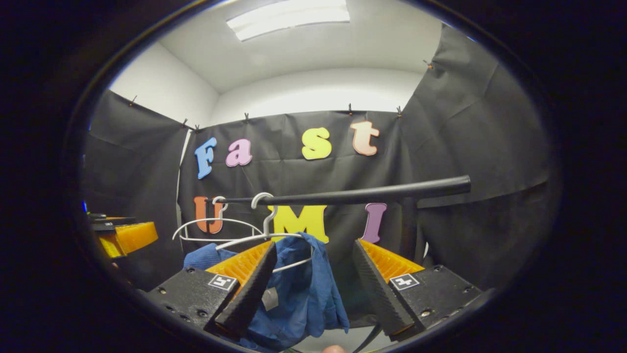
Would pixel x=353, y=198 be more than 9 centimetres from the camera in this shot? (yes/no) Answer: yes
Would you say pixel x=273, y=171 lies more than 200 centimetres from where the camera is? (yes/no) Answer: no
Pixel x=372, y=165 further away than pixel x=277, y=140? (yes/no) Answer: no
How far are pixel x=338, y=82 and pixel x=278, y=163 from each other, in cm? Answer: 118.8 centimetres
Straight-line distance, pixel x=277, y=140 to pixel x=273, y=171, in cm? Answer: 23.2 centimetres
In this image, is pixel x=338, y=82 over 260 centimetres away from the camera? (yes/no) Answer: no
